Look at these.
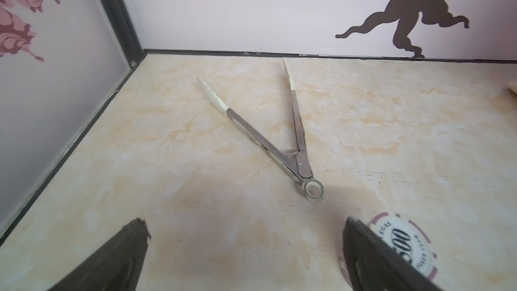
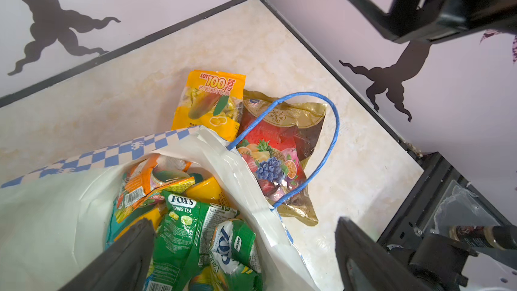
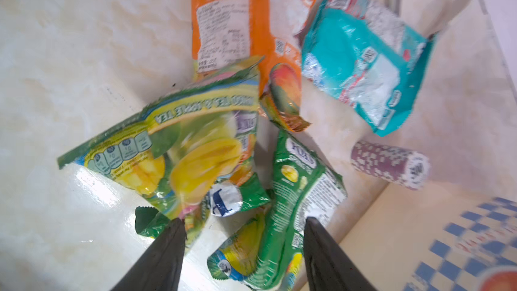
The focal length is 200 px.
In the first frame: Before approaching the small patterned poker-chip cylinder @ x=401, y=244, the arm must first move 0.11m right and 0.04m down.
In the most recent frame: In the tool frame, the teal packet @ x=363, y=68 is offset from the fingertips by 0.14m right, 0.03m up and 0.16m forward.
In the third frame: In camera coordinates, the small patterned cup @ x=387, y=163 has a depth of 0.22m.
